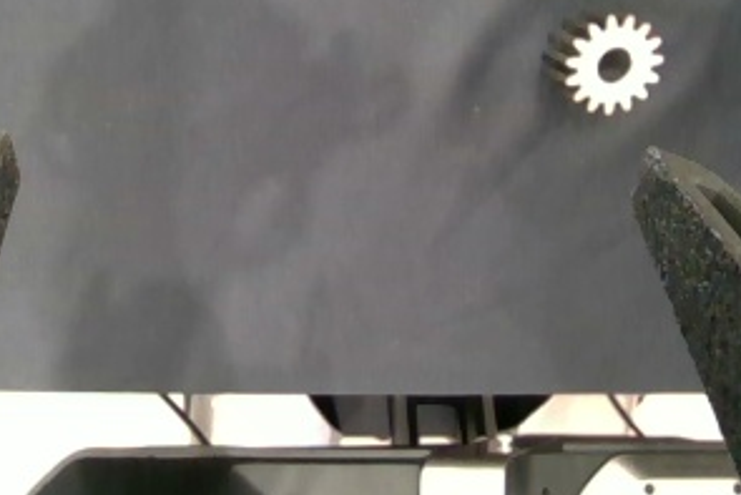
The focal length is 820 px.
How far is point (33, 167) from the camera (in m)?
0.358
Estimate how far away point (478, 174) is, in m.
0.376
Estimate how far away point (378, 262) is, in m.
0.388
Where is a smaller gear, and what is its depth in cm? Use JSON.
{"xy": [601, 56], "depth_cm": 34.3}
